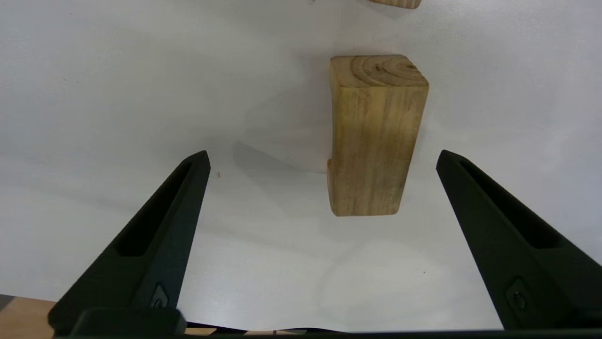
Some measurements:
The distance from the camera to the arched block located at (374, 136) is 11 cm.
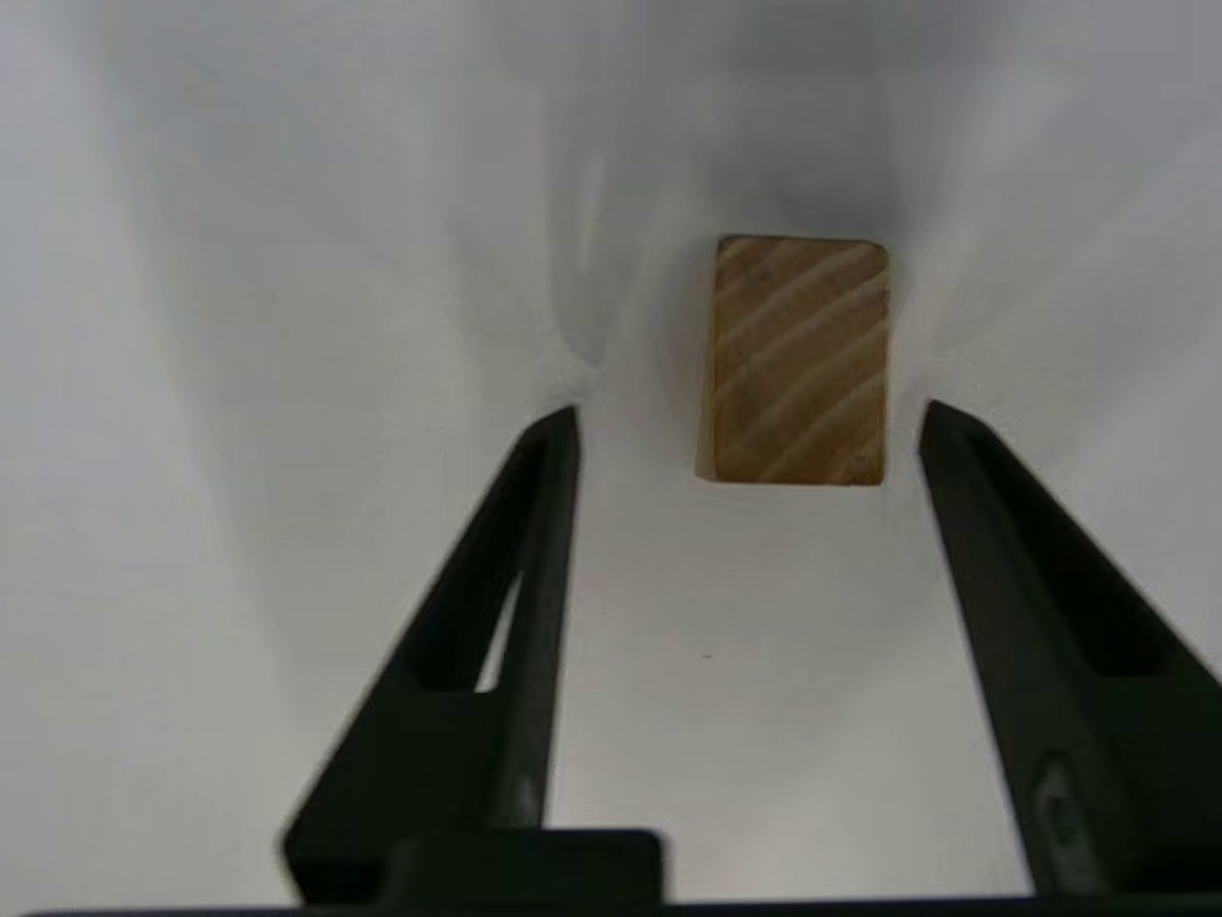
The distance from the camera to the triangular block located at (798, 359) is 11 cm.
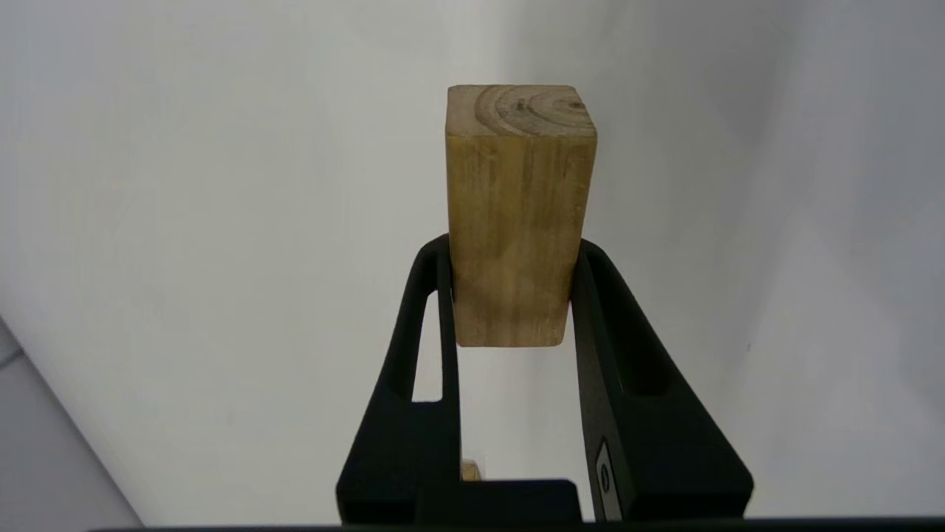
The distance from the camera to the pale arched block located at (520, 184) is 10 cm.
